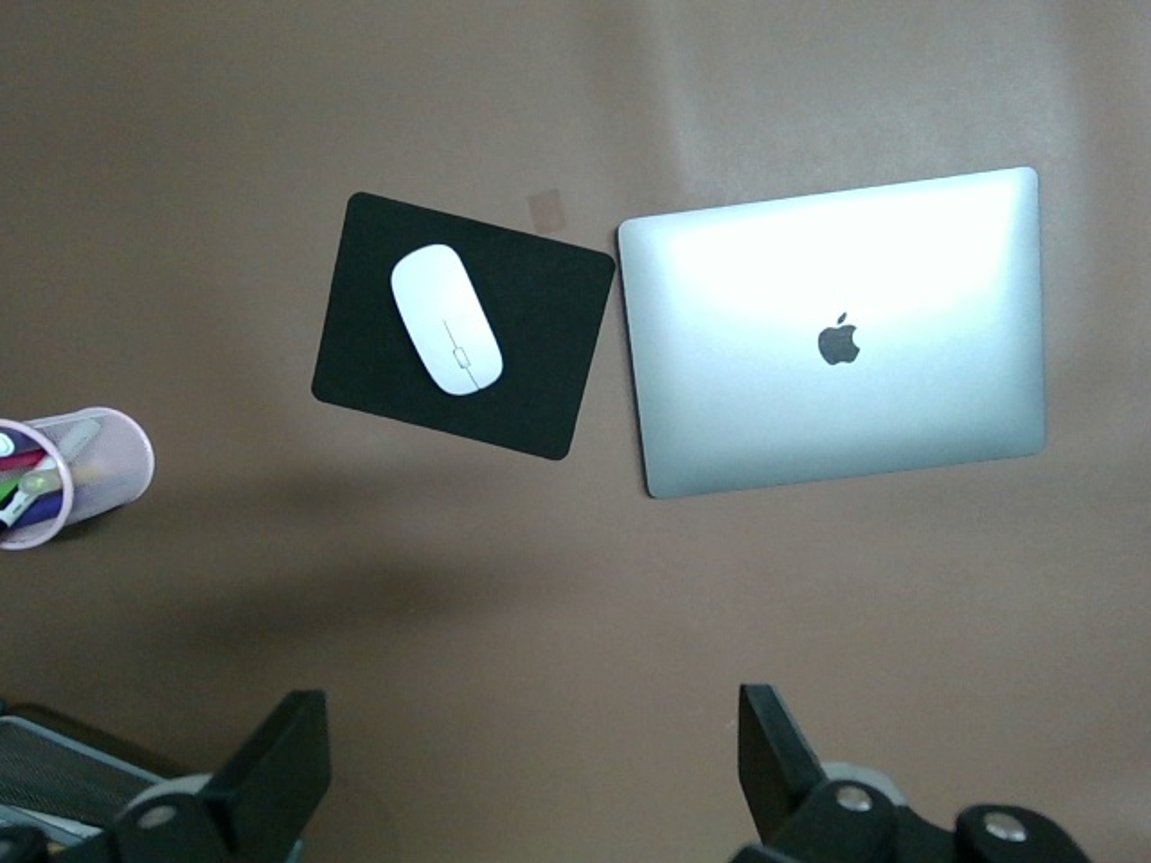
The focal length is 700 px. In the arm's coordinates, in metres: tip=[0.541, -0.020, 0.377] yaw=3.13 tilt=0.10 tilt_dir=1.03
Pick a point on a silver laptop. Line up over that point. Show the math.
Silver laptop: pixel (840, 333)
Going straight down, the gripper lands at: (592, 434)
Gap right in the image ≈ 0.184 m
Gap up in the image ≈ 0.075 m
Image right, in the arm's axes = (cos(yaw), sin(yaw)) = (cos(3.13), sin(3.13)) = (-1.000, 0.012)
Image up, in the arm's axes = (-sin(yaw), cos(yaw)) = (-0.012, -1.000)
Move = gap right · image right + gap up · image up = 0.184 · (-1.000, 0.012) + 0.075 · (-0.012, -1.000) = (-0.185, -0.073) m
Target = tip + move = (0.541, -0.020) + (-0.185, -0.073) = (0.356, -0.093) m
Length of the move = √((-0.185)² + (-0.073)²) = 0.199 m
Already lined up (within 0.02 m)? 0.199 ≥ 0.02, so no
